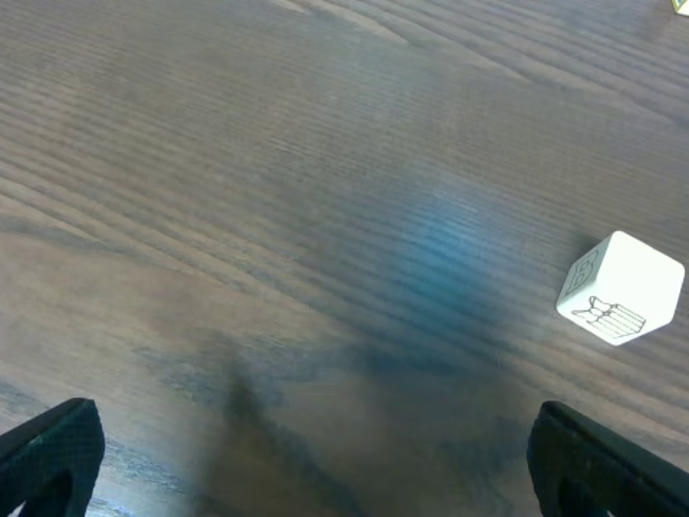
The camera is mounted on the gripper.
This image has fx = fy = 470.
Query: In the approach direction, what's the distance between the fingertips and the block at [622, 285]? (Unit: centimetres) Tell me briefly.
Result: The block at [622, 285]: 8.5 cm.
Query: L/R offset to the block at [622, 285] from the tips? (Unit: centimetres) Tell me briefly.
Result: Best guess: 12.0 cm to the right.
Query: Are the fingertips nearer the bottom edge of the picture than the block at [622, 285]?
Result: Yes.
